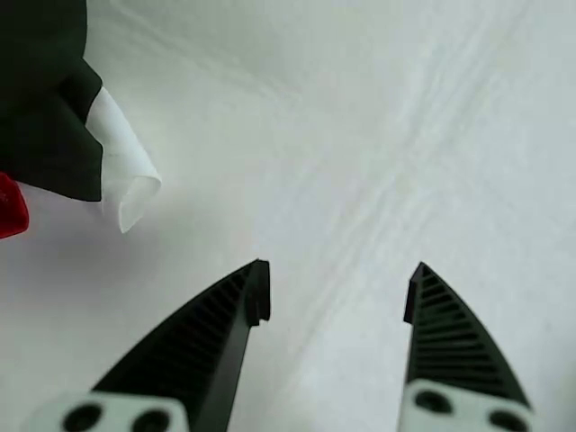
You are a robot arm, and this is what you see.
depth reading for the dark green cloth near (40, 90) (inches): 6.2
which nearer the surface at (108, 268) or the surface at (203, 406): surface at (203, 406)
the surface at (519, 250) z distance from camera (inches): 8.4
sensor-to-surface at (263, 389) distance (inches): 9.3
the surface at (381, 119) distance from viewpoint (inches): 7.7
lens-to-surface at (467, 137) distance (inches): 7.8
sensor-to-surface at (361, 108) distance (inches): 7.7
